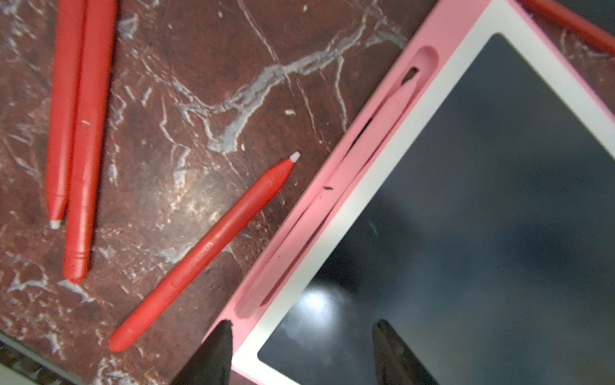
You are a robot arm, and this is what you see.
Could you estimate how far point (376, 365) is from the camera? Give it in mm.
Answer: It's roughly 94 mm from the lens.
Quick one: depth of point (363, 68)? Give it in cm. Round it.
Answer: 10 cm.
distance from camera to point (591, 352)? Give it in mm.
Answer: Point (591, 352) sits about 136 mm away.
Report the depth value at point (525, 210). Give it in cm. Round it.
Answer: Depth: 11 cm.
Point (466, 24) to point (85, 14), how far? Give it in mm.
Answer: That's roughly 140 mm.
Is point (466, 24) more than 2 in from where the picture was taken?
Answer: yes
